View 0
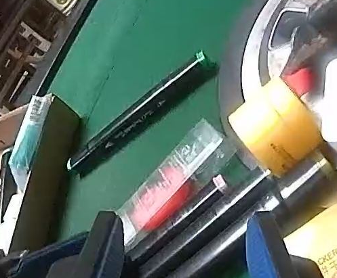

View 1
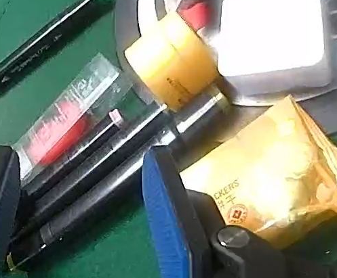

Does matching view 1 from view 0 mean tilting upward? no
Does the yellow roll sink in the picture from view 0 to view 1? no
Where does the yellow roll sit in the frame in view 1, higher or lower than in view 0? higher
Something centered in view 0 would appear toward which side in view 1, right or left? left
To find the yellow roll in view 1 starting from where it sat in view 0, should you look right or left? left
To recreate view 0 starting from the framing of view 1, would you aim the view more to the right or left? left
